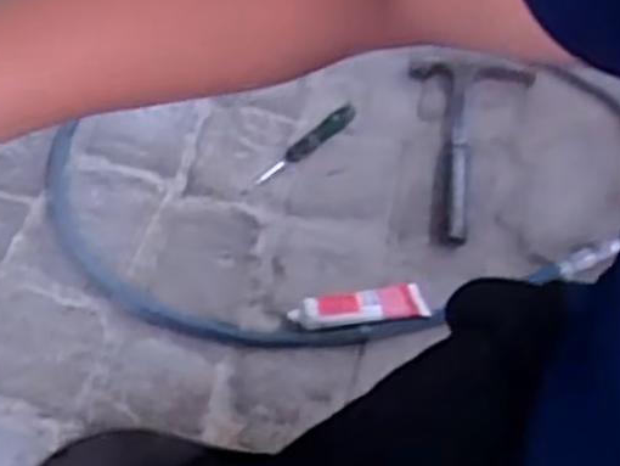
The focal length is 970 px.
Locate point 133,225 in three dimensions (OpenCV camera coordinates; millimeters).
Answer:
(-196, -8, 1077)

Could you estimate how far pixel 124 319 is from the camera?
3.358 feet

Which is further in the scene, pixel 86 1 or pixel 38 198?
pixel 38 198

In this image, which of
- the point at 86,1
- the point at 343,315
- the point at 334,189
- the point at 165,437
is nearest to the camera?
the point at 86,1

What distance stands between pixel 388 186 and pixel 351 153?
0.196 ft

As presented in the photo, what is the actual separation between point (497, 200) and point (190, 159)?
1.158 feet

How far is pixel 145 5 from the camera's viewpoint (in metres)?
0.455

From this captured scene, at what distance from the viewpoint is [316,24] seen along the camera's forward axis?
1.535 feet

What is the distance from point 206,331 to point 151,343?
0.057 m

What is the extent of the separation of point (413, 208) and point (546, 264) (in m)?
0.159

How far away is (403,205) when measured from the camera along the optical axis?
1113 millimetres

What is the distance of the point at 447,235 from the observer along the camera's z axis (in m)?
1.072

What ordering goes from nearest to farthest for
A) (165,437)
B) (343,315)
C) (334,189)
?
(165,437)
(343,315)
(334,189)

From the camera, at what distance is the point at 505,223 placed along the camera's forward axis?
3.572 ft

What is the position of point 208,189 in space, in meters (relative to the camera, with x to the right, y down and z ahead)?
(-0.116, -0.050, 1.110)

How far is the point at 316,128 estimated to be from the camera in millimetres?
1142

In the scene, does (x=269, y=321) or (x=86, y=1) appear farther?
(x=269, y=321)

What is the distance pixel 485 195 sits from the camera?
109.5 centimetres

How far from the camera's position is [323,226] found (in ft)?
3.593

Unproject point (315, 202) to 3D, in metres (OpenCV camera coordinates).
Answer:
(0.006, -0.035, 1.109)

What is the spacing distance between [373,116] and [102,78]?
0.712 meters

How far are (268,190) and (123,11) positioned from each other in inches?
26.10
